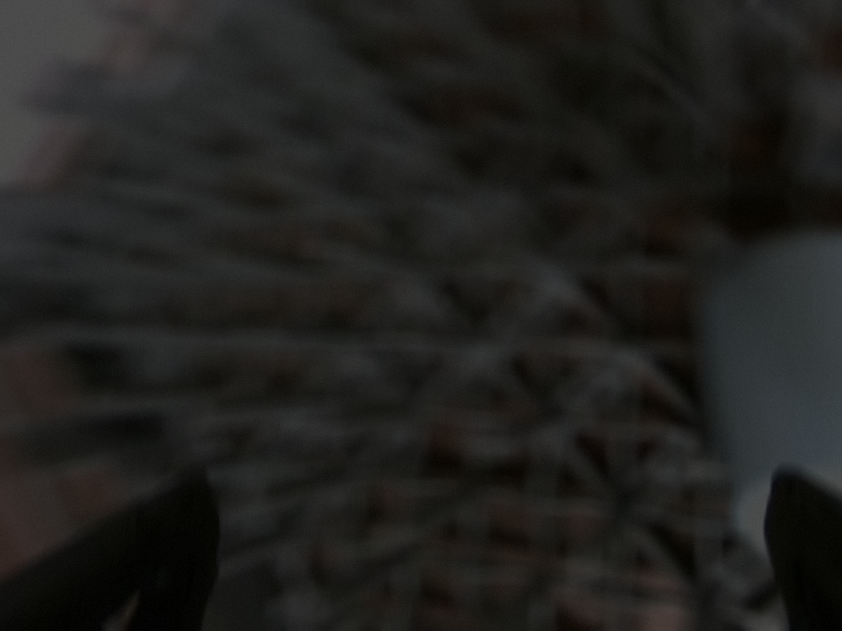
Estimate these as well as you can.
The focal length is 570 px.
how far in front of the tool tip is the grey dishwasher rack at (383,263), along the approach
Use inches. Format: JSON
{"answer_in": 9.2}
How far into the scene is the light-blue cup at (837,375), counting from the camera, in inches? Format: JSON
{"answer_in": 7.0}
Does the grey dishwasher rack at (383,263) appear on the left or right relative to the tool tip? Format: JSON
{"answer": "left"}
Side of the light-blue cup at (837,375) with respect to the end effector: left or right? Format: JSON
{"answer": "right"}
